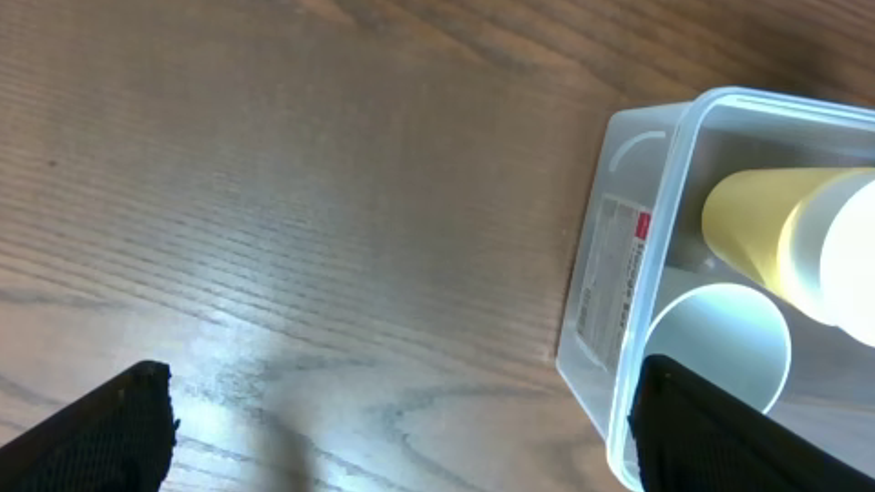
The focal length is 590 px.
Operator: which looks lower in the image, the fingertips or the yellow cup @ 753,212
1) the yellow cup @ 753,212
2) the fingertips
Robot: 2) the fingertips
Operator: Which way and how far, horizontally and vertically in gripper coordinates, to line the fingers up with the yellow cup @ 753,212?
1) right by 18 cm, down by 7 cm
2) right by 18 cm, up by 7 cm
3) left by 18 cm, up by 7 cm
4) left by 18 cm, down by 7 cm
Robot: 1) right by 18 cm, down by 7 cm
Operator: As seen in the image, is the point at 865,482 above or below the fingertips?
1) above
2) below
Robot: 2) below
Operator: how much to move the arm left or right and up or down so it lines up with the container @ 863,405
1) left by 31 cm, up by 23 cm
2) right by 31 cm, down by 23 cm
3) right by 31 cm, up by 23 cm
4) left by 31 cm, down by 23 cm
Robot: 2) right by 31 cm, down by 23 cm
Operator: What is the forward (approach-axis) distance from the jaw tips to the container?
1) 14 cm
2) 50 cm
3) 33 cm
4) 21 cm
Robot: 4) 21 cm
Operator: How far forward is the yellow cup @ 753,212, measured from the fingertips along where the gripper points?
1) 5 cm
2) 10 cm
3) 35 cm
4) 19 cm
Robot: 4) 19 cm
